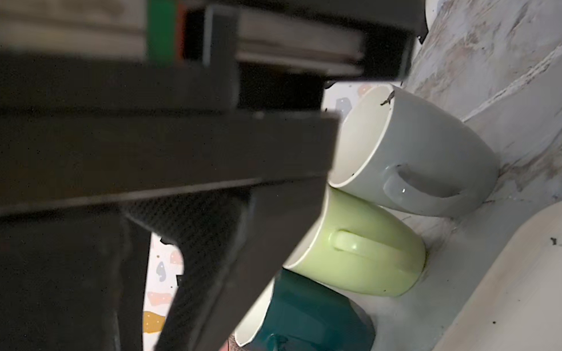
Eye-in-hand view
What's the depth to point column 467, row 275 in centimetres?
33.0 centimetres

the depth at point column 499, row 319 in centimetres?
28.5 centimetres

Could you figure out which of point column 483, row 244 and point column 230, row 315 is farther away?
point column 483, row 244

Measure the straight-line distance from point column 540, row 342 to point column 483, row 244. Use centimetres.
8.4 centimetres

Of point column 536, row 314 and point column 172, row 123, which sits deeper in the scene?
point column 536, row 314

